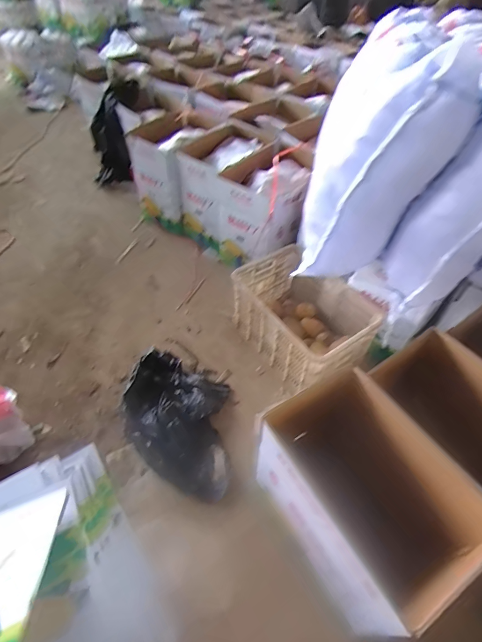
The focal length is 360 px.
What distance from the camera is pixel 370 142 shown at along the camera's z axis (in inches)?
32.66

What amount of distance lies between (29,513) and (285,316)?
1137mm

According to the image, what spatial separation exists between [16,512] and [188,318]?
0.99 m

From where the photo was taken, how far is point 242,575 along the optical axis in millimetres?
1278

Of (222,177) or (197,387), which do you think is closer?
(197,387)

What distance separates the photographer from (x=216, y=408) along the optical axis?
1.35m

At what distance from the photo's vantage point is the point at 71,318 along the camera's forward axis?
1.58 metres

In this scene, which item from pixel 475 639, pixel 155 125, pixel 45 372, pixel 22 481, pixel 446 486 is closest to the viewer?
pixel 446 486

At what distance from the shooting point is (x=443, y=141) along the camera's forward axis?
0.79 m

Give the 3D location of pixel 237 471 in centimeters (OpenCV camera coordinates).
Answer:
(-1.4, 54.2, 131.5)

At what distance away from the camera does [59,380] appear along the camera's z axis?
1391 mm

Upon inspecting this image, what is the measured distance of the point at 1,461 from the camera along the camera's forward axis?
1.18 metres

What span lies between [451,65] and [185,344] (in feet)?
4.17

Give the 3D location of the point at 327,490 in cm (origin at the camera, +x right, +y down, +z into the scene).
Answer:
(24.4, 47.7, 102.6)

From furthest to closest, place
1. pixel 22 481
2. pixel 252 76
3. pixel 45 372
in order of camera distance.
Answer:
pixel 252 76 > pixel 45 372 > pixel 22 481

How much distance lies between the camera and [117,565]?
975mm

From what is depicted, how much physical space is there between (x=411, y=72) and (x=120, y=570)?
1441 millimetres

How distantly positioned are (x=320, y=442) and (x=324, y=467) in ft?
0.23

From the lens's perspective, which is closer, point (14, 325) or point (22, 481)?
point (22, 481)

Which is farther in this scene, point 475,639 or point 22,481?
point 475,639

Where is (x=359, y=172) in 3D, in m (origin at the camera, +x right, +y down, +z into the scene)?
(0.284, -0.357, 0.874)

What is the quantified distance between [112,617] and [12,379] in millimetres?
895

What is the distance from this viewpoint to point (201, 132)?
1.83m
